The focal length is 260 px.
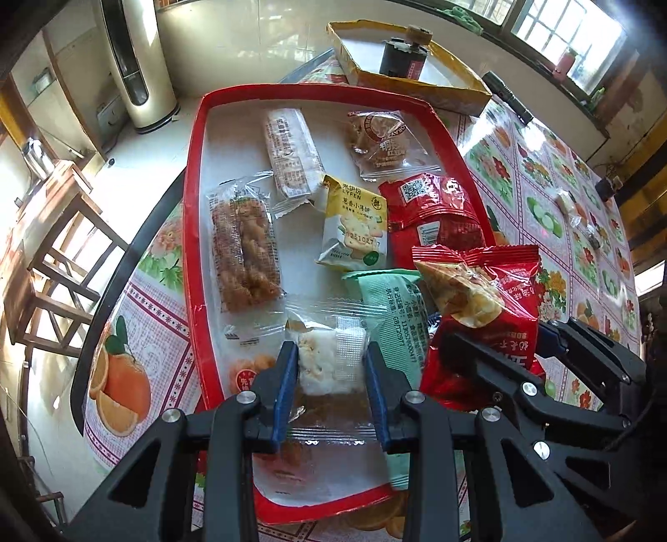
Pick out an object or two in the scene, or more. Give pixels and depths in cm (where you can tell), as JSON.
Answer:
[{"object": "clear-wrapped white rice cake", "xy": [329, 363]}, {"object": "brown twist snack", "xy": [244, 250], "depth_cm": 13.4}, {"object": "red tray", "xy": [193, 234], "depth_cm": 12.8}, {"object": "yellow cracker pack", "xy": [357, 225], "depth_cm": 14.7}, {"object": "yellow cardboard box", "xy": [417, 79]}, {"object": "green pack", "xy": [392, 309], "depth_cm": 13.0}]

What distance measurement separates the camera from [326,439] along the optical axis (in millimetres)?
111

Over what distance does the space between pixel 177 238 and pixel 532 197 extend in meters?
0.425

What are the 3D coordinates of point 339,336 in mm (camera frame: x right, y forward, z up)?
(4, 115, -25)

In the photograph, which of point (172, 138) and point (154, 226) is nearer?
point (154, 226)

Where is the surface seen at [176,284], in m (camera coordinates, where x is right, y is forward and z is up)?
(-0.099, 0.144, -0.001)

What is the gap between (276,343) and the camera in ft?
0.458

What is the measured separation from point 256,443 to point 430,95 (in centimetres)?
33.5

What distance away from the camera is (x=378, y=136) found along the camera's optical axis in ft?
0.537

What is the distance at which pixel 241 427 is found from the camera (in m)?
0.065

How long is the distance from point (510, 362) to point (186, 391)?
169mm

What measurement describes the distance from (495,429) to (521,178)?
38.0 centimetres

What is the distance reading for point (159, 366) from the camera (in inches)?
4.99

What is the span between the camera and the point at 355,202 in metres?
0.149

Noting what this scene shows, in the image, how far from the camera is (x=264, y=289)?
13.7 cm

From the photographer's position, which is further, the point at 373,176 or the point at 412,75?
the point at 412,75

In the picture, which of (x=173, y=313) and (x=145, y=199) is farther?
(x=145, y=199)

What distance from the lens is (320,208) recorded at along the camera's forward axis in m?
0.153
